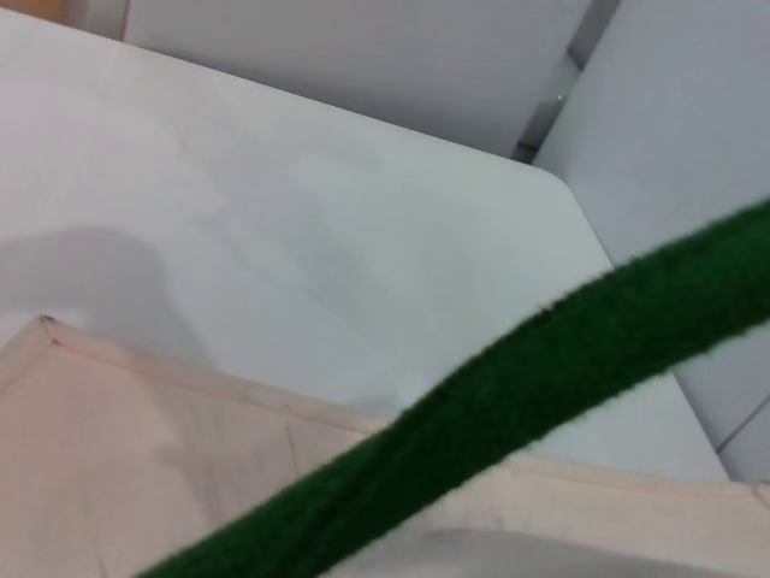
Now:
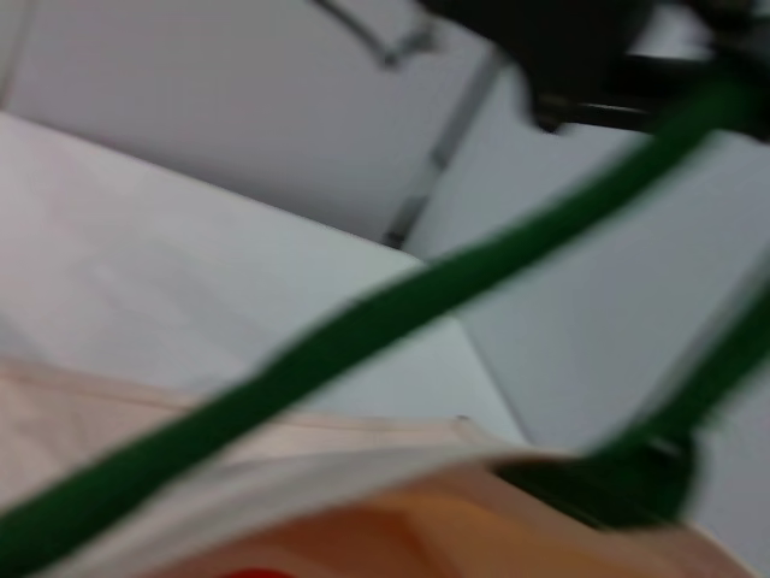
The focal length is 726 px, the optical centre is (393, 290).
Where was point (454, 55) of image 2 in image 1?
out of view
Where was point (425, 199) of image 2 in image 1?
[561, 102]
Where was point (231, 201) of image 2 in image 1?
[352, 122]
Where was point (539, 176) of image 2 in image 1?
[697, 75]
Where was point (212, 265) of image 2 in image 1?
[335, 197]
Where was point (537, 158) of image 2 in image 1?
[695, 53]
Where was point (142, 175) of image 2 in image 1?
[262, 100]
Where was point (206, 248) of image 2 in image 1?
[328, 178]
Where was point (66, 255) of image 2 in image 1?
[192, 197]
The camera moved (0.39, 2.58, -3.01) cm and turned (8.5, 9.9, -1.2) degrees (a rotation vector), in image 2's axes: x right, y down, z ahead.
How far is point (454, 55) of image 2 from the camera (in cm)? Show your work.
Same point in image 1: out of view, so can't triangulate
Depth by eye: about 67.9 cm
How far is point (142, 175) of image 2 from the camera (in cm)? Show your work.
Same point in image 1: (262, 100)
Lens distortion: small
Corrected for the turn = (262, 100) rotated by (-8.5, -9.9, 1.2) degrees = (136, 202)
Parallax in y = 202 - 175 = 27 px
Pixels from centre = 202 - 290 = -88 px
Depth = (focal length * move down - pixels from centre * move ahead) / parallax = (726 * 2.58 - (-88) * (-3.01)) / 27 = (1873.08 - 264.88) / 27 = 1608.2 / 27 = 59.6 cm
